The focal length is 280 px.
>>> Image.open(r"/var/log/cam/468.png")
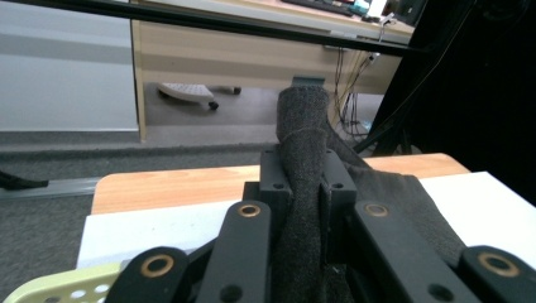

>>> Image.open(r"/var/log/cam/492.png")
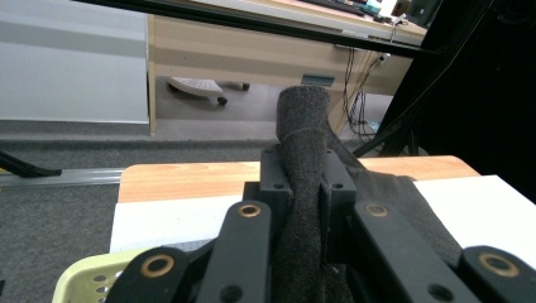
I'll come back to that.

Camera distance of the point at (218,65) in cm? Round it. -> 135 centimetres
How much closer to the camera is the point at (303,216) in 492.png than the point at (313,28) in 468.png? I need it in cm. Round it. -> 128 centimetres
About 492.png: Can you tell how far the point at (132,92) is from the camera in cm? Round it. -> 126 centimetres
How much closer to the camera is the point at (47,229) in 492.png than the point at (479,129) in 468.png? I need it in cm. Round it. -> 42 centimetres
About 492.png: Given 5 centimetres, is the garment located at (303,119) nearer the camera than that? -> Nope
